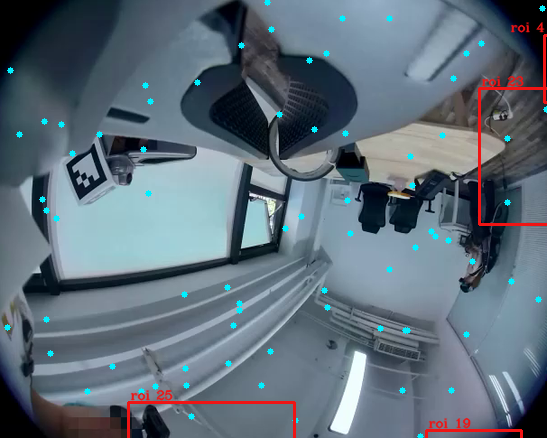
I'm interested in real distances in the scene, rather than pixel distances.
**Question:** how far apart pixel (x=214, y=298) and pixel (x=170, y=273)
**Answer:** It comes to 1.5 feet.

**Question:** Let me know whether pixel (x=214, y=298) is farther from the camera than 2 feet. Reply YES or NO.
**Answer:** YES

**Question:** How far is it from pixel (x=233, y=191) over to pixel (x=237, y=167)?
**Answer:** ~0.9 feet

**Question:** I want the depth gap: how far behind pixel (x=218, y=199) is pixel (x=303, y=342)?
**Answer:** 1.8 feet behind.

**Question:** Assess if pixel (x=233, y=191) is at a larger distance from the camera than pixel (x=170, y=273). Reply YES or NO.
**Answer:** YES

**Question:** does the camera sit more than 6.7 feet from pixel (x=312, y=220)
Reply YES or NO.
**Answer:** YES

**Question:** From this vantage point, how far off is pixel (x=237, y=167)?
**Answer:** 4.8 feet from the camera.

